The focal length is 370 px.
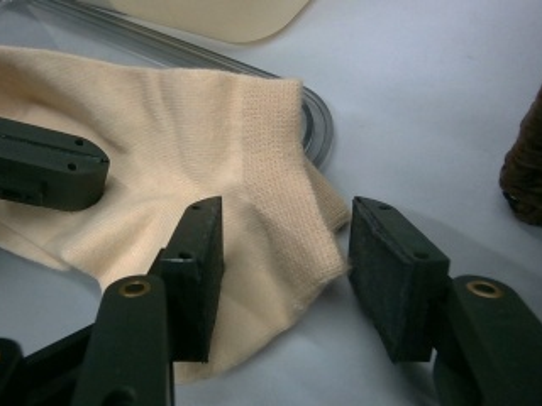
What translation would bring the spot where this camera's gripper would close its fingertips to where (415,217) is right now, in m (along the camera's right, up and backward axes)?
(0.039, 0.002, 0.000)

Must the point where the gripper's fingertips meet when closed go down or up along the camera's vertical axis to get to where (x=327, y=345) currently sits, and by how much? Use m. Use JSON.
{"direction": "down", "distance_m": 0.032}

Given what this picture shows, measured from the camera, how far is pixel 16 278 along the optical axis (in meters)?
0.134

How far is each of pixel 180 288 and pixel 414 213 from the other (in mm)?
77

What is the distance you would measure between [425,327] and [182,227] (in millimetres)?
52

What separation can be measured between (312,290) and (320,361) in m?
0.026

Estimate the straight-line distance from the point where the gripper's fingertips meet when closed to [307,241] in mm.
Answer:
28

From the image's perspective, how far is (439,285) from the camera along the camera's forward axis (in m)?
0.067

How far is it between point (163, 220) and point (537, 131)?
0.300 feet

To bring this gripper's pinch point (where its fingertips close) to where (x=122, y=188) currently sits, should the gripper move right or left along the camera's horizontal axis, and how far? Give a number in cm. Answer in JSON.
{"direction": "left", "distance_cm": 5.3}

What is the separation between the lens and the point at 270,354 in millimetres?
102

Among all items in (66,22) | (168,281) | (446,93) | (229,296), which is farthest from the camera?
(66,22)

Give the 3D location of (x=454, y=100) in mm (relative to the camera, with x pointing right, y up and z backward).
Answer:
(65, 36, -132)

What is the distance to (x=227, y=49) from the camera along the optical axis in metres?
0.175

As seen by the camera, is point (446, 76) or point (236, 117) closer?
point (236, 117)

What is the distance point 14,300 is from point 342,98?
5.67 inches

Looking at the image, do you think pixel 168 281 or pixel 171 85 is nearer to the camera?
pixel 168 281

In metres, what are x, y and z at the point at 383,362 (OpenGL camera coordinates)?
(0.029, -0.041, -0.095)

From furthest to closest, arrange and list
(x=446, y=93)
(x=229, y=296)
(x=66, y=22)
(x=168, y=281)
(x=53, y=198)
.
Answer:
(x=66, y=22), (x=446, y=93), (x=53, y=198), (x=229, y=296), (x=168, y=281)

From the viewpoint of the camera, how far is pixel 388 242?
73 mm

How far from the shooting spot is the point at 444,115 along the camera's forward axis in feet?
0.426

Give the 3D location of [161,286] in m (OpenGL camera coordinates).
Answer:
(-0.020, -0.015, -0.065)

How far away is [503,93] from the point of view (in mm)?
129

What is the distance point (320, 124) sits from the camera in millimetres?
136

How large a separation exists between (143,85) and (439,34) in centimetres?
11.9

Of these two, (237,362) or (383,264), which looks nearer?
(383,264)

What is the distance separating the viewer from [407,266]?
66mm
